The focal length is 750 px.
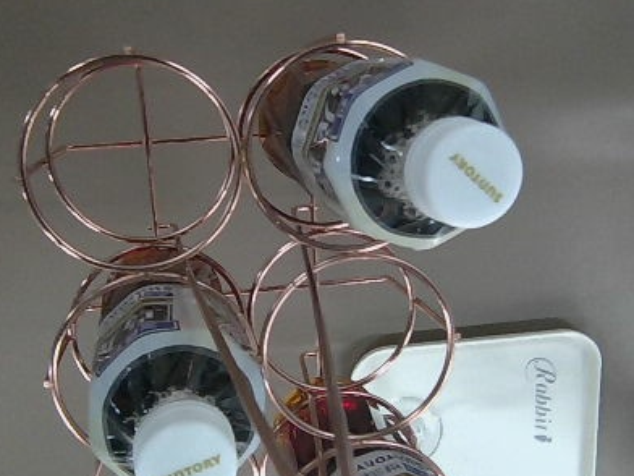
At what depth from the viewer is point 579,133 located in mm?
630

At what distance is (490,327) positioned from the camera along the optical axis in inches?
26.15

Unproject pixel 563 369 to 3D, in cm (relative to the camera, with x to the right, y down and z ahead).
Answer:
(22.3, 11.9, 68.2)

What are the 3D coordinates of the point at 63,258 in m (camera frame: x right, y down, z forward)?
(-0.204, 0.016, 0.603)

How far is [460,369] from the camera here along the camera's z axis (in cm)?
66.9

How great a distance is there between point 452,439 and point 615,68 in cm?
35.0

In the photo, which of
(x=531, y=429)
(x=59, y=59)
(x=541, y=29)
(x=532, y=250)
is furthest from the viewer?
(x=531, y=429)

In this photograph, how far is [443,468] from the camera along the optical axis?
0.694 metres

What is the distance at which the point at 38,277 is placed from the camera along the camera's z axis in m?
0.604

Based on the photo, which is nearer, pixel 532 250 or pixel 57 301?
pixel 57 301

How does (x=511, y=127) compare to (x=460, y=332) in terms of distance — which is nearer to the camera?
(x=511, y=127)

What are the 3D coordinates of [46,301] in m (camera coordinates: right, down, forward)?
(-0.222, 0.052, 0.610)

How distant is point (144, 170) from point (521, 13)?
1.049 ft

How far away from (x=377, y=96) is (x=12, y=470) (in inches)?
20.68

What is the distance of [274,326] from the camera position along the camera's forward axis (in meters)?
0.641

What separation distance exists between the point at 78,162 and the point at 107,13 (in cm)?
11.4

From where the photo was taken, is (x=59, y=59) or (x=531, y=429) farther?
(x=531, y=429)

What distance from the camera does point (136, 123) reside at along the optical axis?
0.578 m

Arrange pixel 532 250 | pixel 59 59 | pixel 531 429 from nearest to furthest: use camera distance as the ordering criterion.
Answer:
pixel 59 59 → pixel 532 250 → pixel 531 429

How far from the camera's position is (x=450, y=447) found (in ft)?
2.264

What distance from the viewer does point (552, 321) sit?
0.669 metres

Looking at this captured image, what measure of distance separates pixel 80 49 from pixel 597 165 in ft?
1.398

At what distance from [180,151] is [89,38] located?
0.106m
